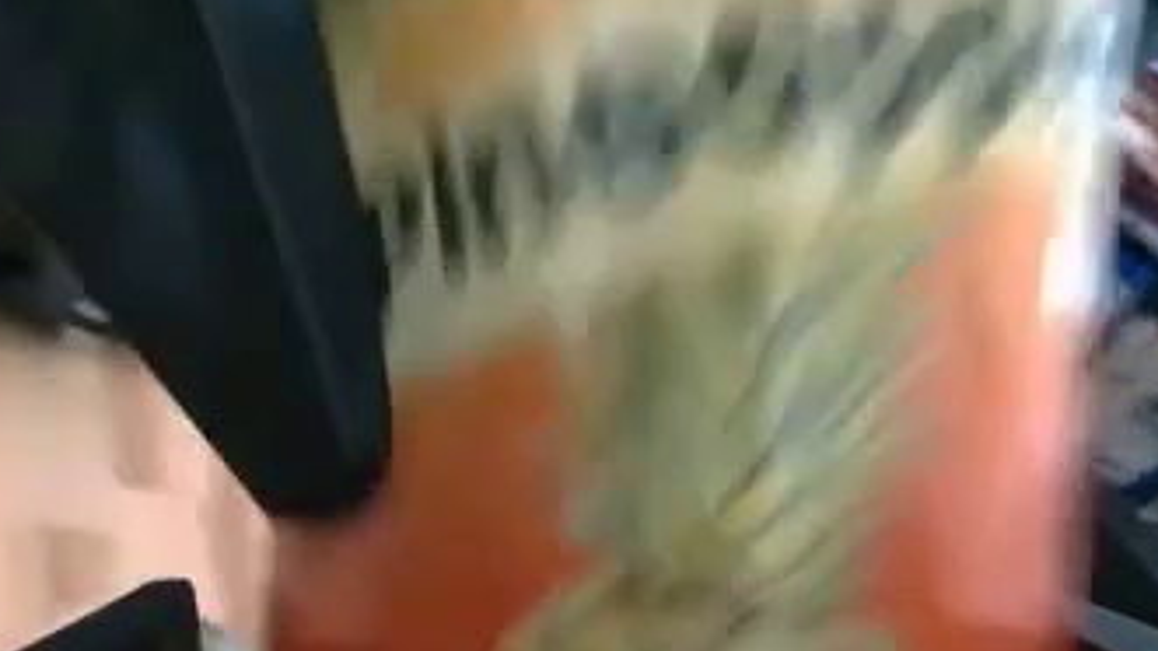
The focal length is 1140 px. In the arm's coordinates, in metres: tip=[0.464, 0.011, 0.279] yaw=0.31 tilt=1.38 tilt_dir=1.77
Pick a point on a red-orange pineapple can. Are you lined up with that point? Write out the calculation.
Red-orange pineapple can: pixel (680, 491)
Where the gripper would land if lowered straight down: (605, 616)
Gap right in the picture ≈ -0.011 m (measured parallel to the ground, though from here the point appears right of the landing spot)
Gap up in the picture ≈ -0.014 m (measured parallel to the ground, though from here the point appears above the landing spot)
Picture right, in the arm's axes = (cos(yaw), sin(yaw)) = (cos(0.31), sin(0.31)) = (0.952, 0.305)
Picture up, in the arm's axes = (-sin(yaw), cos(yaw)) = (-0.305, 0.952)
Move = gap right × picture right + gap up × picture up = -0.011 × (0.952, 0.305) + (-0.014) × (-0.305, 0.952) = (-0.006, -0.017) m
New position = tip + move = (0.464, 0.011) + (-0.006, -0.017) = (0.458, -0.006) m
Distance to move = √((-0.006)² + (-0.017)²) = 0.018 m
Lined up (within 0.02 m)? 0.018 < 0.02, so yes
